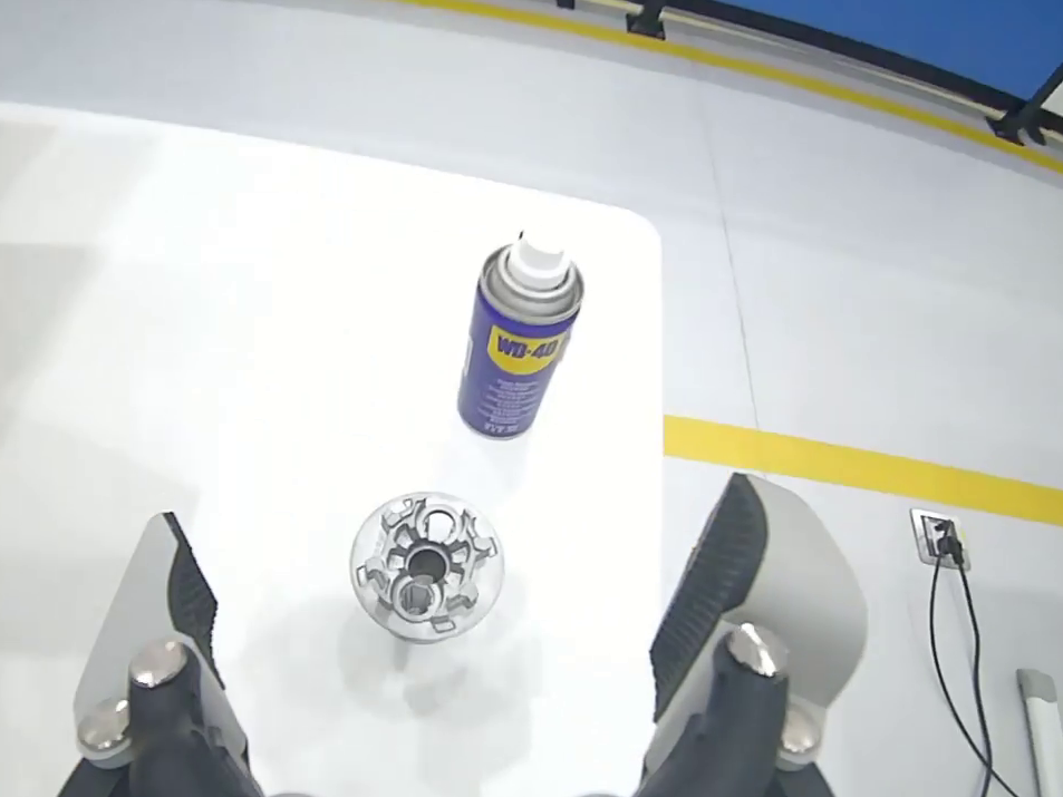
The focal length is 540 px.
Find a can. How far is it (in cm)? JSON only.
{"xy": [528, 289], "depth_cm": 21.1}
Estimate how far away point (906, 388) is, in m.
1.212
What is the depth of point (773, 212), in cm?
144.9
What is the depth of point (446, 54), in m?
1.629
